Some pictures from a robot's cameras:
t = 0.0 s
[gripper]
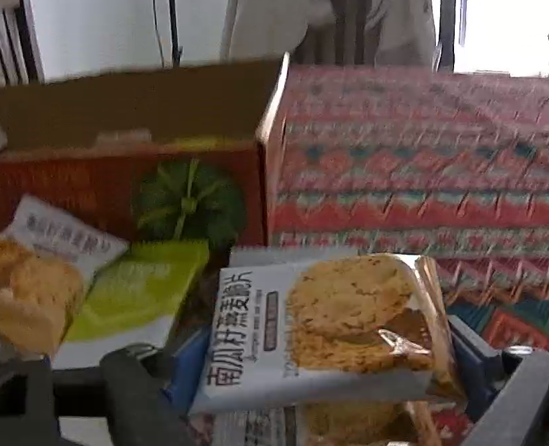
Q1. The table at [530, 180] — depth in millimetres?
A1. Approximately 334 mm.

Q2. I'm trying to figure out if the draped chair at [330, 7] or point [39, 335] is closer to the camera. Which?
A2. Point [39, 335].

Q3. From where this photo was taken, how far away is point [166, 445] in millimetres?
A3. Approximately 65 mm.

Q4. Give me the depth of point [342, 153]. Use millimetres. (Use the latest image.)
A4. Approximately 403 mm.

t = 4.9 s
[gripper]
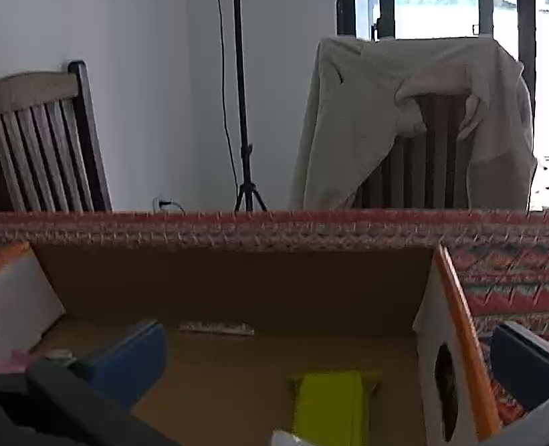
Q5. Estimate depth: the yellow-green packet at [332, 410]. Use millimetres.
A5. Approximately 249 mm.

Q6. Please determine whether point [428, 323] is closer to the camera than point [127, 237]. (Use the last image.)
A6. Yes.

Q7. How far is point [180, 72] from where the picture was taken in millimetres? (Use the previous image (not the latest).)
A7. Approximately 430 mm.

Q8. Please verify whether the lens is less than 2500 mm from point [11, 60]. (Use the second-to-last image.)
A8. Yes.

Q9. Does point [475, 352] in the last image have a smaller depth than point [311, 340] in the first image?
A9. No.

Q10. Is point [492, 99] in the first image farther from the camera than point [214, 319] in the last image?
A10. Yes.

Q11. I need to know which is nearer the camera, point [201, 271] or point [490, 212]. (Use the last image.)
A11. Point [201, 271].

